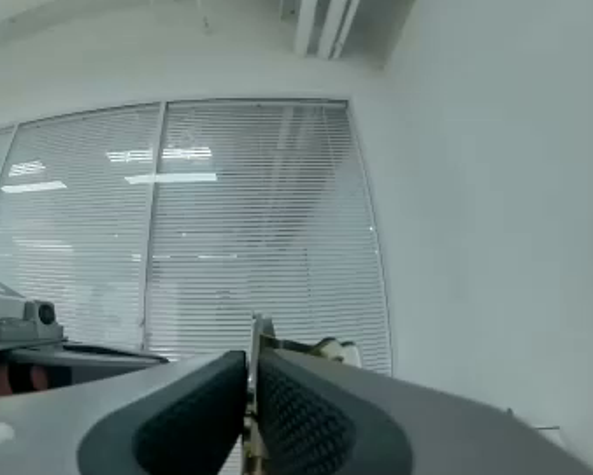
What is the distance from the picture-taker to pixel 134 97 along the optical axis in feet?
4.115

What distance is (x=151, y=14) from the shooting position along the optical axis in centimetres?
144.8

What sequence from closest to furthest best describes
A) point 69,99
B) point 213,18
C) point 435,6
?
point 435,6
point 69,99
point 213,18

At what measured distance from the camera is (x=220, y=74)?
1372mm

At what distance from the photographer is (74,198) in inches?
42.03

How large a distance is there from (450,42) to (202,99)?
1.273m

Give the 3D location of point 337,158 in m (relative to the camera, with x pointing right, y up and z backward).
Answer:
(0.222, 0.409, -1.355)

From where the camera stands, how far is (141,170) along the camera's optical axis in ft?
3.792

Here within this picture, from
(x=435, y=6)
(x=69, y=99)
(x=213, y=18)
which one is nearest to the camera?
(x=435, y=6)

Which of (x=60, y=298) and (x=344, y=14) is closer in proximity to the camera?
(x=60, y=298)

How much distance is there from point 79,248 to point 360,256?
135.4 centimetres

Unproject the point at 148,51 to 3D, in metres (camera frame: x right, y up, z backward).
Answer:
(-0.961, 1.255, -1.351)

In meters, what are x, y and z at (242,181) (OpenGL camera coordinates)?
(-0.255, 0.272, -1.239)

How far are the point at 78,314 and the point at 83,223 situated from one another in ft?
1.477

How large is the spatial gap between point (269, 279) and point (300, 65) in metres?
1.302

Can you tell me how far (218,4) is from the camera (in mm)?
1549

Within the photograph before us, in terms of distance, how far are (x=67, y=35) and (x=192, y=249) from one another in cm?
220.4

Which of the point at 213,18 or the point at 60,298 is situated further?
the point at 213,18

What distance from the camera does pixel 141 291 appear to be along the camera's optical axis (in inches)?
40.15

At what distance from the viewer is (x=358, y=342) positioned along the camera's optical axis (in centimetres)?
115.5

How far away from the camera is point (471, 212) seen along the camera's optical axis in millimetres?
1024

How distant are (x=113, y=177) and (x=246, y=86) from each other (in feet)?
2.980

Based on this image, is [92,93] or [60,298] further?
[92,93]
